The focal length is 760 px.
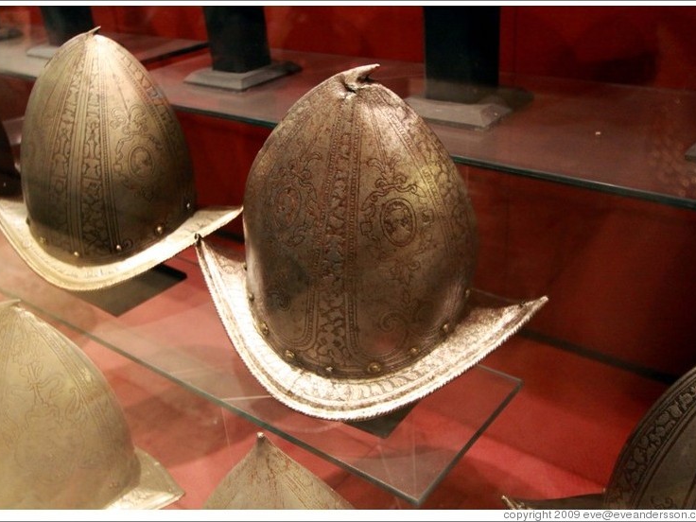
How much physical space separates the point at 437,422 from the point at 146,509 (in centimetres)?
45

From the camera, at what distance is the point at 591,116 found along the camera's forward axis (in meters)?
1.02

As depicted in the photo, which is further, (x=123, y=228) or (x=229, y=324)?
(x=123, y=228)

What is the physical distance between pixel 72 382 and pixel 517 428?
2.26ft

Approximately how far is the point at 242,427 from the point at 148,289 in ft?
0.98

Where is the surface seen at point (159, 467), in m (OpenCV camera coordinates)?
(-0.30, 0.33, 1.22)

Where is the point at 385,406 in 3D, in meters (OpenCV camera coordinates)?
(0.04, 0.15, 0.81)

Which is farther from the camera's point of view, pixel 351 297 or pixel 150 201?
pixel 150 201

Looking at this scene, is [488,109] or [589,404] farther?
[589,404]

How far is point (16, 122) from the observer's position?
4.70 feet

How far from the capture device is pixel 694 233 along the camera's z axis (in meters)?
1.13

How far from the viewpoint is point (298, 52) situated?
1450mm

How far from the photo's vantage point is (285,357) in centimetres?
89

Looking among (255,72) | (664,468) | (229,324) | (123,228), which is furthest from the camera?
(255,72)

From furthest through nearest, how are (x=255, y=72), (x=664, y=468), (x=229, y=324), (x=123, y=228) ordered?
(x=255, y=72)
(x=123, y=228)
(x=229, y=324)
(x=664, y=468)

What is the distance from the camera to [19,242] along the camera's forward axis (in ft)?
3.99

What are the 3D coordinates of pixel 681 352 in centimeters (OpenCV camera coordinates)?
(53, 14, 122)

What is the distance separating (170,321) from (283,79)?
46 cm

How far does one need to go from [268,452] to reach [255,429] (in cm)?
22

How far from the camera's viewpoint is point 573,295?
132 centimetres

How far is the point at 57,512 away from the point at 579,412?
806 millimetres

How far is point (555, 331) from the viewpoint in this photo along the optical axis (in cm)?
136

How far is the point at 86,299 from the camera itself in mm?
1279
